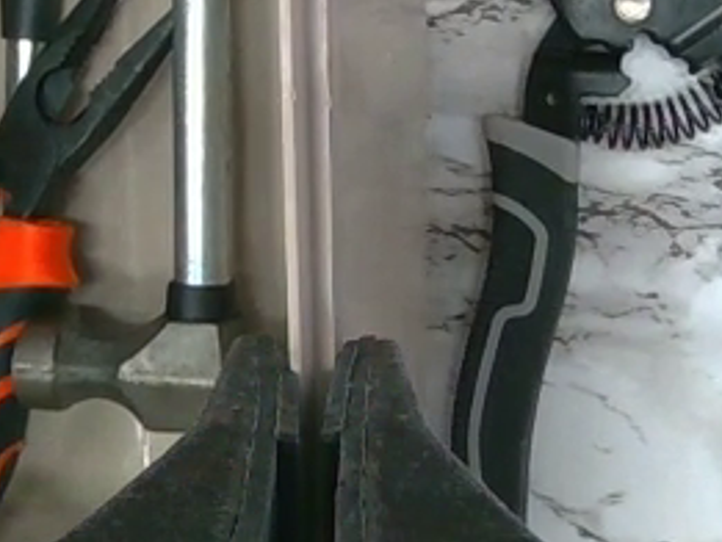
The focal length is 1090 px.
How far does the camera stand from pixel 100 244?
239 mm

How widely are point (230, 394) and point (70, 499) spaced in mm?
151

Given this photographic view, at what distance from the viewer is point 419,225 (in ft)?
0.71

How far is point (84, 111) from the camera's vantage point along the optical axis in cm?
22.7

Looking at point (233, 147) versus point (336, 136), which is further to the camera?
point (233, 147)

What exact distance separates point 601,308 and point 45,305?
118mm

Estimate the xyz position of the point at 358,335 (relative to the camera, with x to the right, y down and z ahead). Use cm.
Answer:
(0.0, 0.9, 15.2)

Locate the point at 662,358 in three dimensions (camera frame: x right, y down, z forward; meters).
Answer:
(0.063, 0.018, 0.227)

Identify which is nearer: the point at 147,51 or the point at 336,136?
the point at 336,136

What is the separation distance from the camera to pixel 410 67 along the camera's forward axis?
7.73 inches

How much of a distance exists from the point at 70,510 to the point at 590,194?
13.8cm

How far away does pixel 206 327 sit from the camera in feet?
0.71

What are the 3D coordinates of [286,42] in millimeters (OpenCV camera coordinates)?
(-9, -27, 128)

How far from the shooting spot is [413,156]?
0.20 meters

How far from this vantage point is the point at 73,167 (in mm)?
231

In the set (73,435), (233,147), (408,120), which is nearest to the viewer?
(408,120)

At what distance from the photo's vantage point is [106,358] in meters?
0.22

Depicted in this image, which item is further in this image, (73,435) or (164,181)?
(73,435)

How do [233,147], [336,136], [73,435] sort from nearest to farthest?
[336,136], [233,147], [73,435]

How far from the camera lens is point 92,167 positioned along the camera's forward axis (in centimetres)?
23.8

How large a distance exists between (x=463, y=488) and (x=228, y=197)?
13.1 cm

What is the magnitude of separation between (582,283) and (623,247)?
0.01 meters

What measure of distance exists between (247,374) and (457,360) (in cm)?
12.0
